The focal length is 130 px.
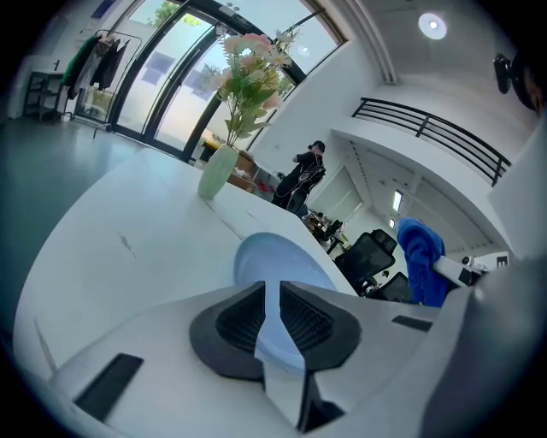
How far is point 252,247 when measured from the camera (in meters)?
0.230

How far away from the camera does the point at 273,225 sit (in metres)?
0.415

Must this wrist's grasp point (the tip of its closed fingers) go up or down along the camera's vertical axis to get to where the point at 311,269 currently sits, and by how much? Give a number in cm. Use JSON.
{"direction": "down", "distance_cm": 6.7}

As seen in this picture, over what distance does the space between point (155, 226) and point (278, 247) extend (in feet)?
0.743

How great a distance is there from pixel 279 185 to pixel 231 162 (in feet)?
5.891

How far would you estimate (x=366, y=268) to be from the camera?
1247 millimetres

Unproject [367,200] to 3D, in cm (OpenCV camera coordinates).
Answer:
(384.4, -76.4, 464.3)

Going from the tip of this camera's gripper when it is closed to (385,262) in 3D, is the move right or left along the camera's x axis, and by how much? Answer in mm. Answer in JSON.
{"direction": "right", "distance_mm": 1221}

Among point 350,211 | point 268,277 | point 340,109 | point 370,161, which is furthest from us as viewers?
point 350,211

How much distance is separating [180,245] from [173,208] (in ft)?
0.265

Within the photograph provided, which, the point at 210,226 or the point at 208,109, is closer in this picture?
the point at 210,226

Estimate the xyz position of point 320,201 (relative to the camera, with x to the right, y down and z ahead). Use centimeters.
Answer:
(151.6, -58.2, 410.1)

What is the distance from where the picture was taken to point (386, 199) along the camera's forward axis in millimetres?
3684

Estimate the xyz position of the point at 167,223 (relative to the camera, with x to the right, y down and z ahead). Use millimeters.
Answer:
(-159, 7, 161)

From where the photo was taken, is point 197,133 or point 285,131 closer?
point 197,133

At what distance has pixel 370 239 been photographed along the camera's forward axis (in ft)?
4.395

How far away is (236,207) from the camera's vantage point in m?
0.342

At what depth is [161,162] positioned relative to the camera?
0.253m

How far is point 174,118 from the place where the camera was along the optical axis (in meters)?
1.468

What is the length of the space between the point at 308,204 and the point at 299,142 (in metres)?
1.826

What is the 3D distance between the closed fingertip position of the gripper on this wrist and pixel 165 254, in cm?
14.3

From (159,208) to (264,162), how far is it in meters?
2.476

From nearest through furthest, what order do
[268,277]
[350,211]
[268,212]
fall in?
[268,277] → [268,212] → [350,211]

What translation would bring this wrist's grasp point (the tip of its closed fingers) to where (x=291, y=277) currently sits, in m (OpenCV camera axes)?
(0.027, 0.070, 0.146)

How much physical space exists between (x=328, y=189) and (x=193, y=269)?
13.994 ft

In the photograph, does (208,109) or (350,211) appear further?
(350,211)

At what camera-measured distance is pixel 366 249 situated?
4.356ft
